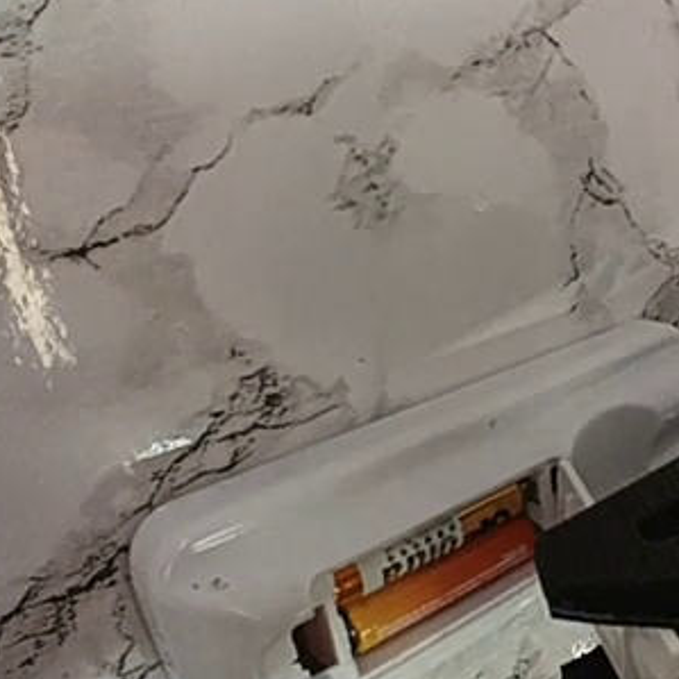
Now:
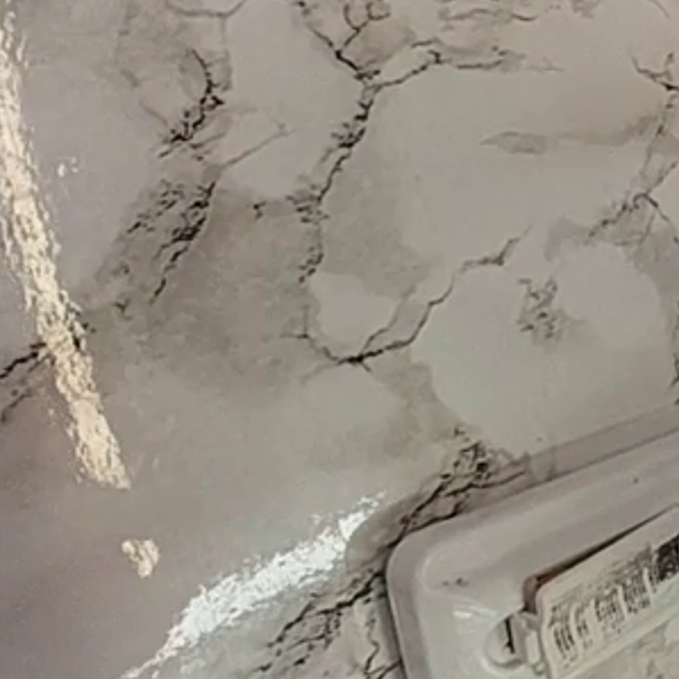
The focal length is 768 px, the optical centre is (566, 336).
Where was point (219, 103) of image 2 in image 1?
out of view
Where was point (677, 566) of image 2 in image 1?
hidden
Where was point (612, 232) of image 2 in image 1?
[486, 77]
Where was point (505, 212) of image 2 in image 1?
[321, 40]
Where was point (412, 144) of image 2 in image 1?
out of view
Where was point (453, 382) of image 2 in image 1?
[227, 282]
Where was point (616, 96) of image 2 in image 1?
out of view
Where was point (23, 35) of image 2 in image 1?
out of view
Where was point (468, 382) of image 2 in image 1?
[251, 282]
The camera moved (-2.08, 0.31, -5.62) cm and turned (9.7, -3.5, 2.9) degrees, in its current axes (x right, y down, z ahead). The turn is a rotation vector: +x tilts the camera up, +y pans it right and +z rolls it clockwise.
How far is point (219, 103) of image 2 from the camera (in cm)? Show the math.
Same point in image 1: out of view, so can't triangulate
Depth by eye ≈ 13.4 cm
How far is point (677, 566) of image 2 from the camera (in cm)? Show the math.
Same point in image 1: hidden, so can't triangulate
Depth by eye ≈ 19.0 cm
